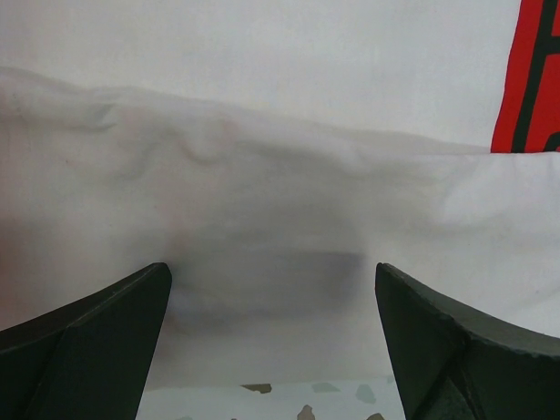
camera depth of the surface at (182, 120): 14 cm
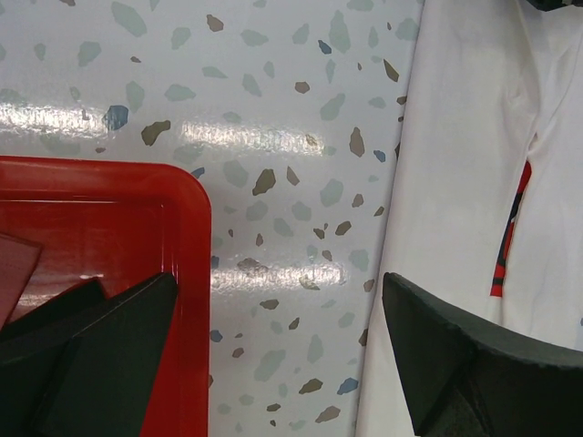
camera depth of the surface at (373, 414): 29 cm
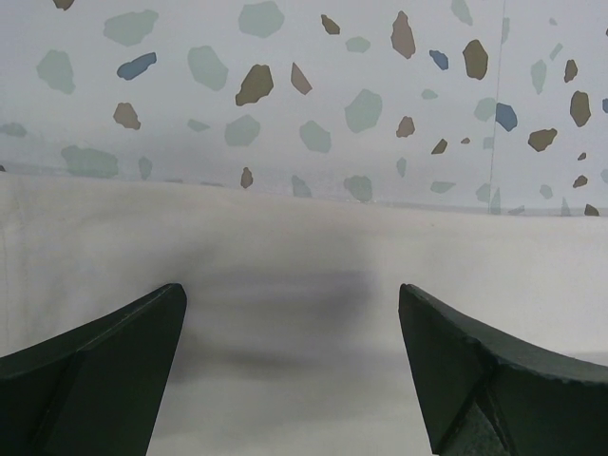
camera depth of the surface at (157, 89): 14 cm
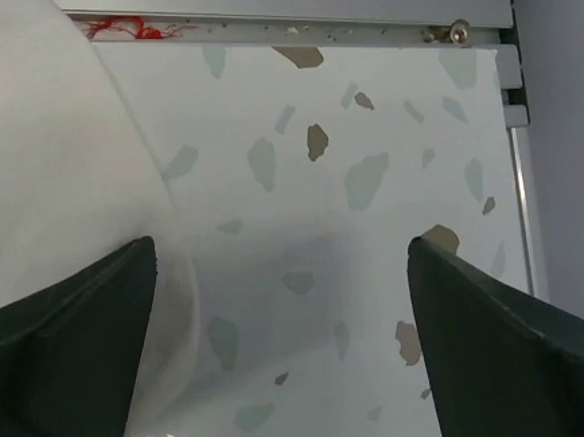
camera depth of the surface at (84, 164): 15 cm
